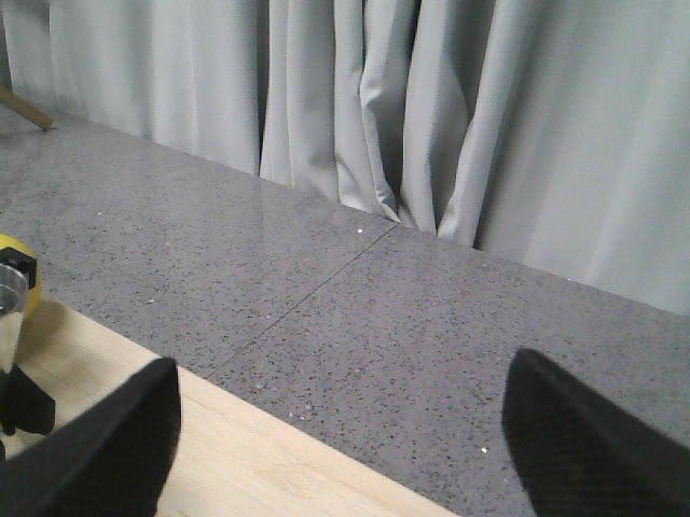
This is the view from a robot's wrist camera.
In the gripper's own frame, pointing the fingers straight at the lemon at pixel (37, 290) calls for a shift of 19cm left and 7cm down.
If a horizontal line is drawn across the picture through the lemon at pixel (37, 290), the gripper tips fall below it.
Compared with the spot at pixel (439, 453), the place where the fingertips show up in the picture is higher.
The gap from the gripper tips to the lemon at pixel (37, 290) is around 29cm.
